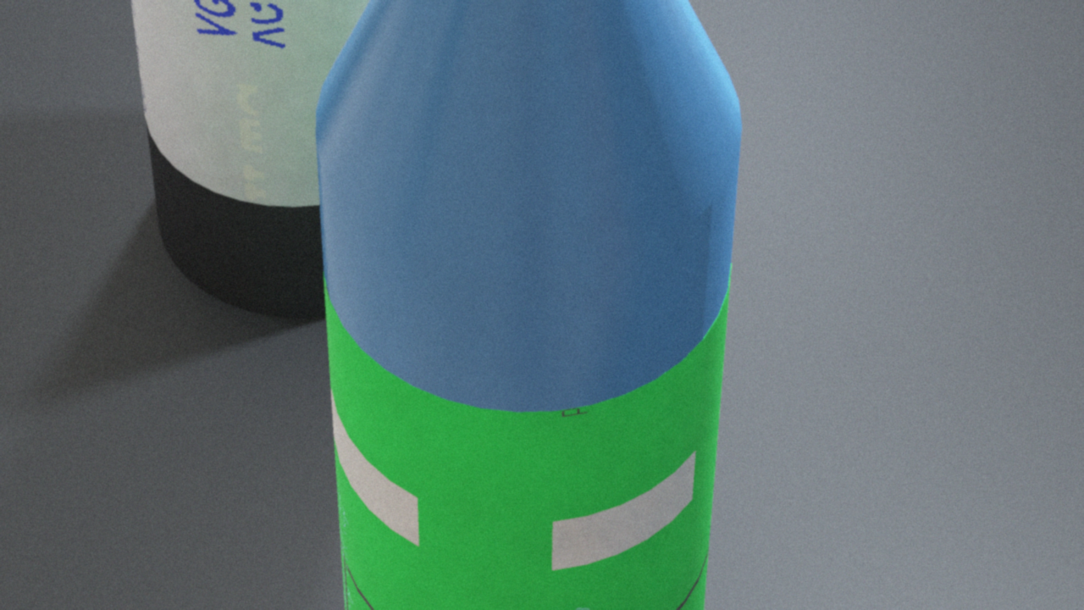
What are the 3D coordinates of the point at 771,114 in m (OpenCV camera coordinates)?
(0.061, -0.050, 0.822)

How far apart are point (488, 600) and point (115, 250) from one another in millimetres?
225

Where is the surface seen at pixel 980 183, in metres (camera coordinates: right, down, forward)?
(0.114, -0.032, 0.805)

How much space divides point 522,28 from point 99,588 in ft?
0.832

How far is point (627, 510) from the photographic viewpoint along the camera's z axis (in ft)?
1.914

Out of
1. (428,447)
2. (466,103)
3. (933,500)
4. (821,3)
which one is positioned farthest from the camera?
(821,3)

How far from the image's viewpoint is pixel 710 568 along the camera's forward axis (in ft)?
2.363

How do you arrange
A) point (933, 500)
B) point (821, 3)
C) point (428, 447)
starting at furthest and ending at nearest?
point (821, 3) → point (933, 500) → point (428, 447)

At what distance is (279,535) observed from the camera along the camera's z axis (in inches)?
28.58

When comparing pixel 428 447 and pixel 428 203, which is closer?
pixel 428 203

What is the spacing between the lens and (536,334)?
539 millimetres

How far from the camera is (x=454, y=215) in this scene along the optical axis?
0.525m

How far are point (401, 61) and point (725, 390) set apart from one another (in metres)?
0.252

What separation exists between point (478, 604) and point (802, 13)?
0.973 ft

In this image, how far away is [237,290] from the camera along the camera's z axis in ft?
2.522

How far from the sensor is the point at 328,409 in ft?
2.466

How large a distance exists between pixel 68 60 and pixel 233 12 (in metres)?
0.148

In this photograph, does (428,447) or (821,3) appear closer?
(428,447)

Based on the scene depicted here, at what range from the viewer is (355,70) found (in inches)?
21.12

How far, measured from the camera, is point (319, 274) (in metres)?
0.761

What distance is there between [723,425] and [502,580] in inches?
6.60

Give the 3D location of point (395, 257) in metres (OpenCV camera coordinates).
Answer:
(-0.025, -0.008, 0.536)

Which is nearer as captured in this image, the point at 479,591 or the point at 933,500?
the point at 479,591
